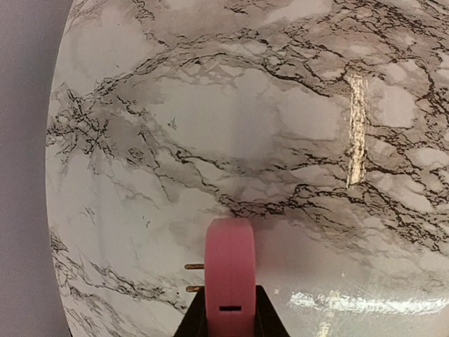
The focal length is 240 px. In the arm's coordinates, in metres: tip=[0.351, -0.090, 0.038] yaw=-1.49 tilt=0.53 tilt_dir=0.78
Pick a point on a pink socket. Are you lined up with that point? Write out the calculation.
Pink socket: at (229, 261)
Spot straight below the gripper: (252, 267)
Error right in the picture: about 0.008 m (measured in the arm's xy plane; from this camera angle, the point appears left of the landing spot)
Error up in the picture: about 0.026 m
Picture right, in the arm's axes = (cos(yaw), sin(yaw)) = (cos(-1.49), sin(-1.49)) = (0.081, -0.997)
Picture up, in the arm's axes = (-sin(yaw), cos(yaw)) = (0.997, 0.081)
Move = error right * picture right + error up * picture up = 0.008 * (0.081, -0.997) + 0.026 * (0.997, 0.081) = (0.027, -0.006) m
Target = tip + move = (0.351, -0.090) + (0.027, -0.006) = (0.378, -0.096) m
Length of the move = sqrt(0.027^2 + (-0.006)^2) = 0.028 m
Lined up (within 0.02 m)? 0.028 >= 0.02, so no
